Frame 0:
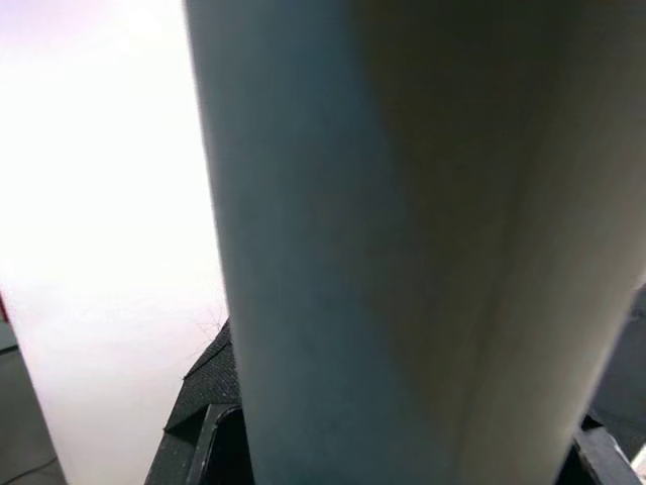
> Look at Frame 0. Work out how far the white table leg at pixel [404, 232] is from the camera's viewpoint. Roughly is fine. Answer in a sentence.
From where the picture was taken, the white table leg at pixel [404, 232] is about 0.07 m away.
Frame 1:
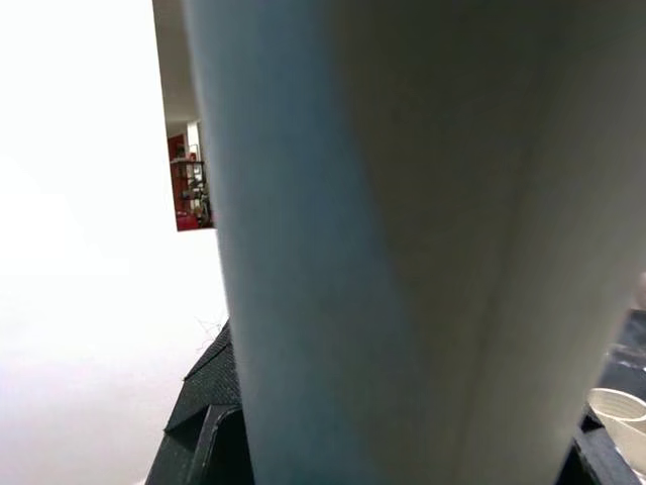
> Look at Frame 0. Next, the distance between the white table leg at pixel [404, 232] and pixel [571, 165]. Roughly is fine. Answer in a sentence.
Pixel [571, 165] lies at a distance from the white table leg at pixel [404, 232] of about 0.03 m.
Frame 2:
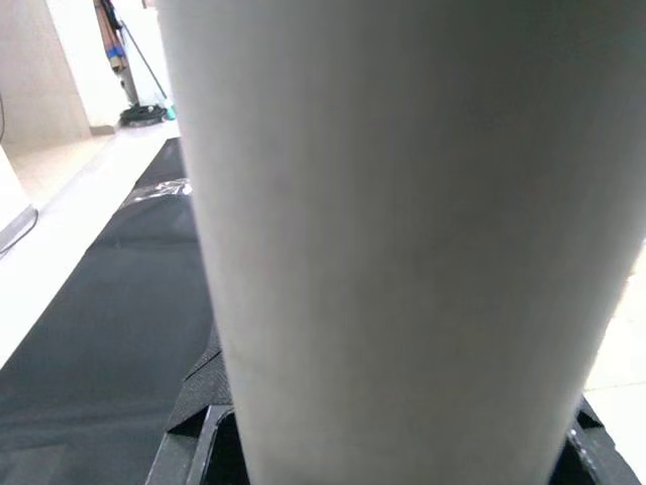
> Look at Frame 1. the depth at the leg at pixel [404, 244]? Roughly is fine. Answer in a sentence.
In camera coordinates, the leg at pixel [404, 244] has a depth of 0.05 m.
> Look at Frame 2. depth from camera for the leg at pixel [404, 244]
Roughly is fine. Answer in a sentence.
From the look of it, the leg at pixel [404, 244] is 0.05 m from the camera.
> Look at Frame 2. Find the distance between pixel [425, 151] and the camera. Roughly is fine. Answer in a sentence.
Pixel [425, 151] appears at a camera distance of 0.04 m.
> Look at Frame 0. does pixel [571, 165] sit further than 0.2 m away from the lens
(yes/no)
No.
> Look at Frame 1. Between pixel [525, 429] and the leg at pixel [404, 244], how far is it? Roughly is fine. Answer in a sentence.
A string stretched from the leg at pixel [404, 244] to pixel [525, 429] would measure 0.03 m.
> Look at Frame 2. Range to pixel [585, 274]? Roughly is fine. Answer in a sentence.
Seen from the camera, pixel [585, 274] lies at a depth of 0.05 m.
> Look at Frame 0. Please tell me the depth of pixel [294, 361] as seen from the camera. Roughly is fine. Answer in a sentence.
From where the picture was taken, pixel [294, 361] is about 0.08 m away.
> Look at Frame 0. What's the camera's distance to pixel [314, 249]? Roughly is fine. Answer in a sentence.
From where the picture was taken, pixel [314, 249] is about 0.07 m away.
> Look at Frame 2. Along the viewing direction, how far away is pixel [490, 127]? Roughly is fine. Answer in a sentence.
The camera sees pixel [490, 127] at a depth of 0.04 m.
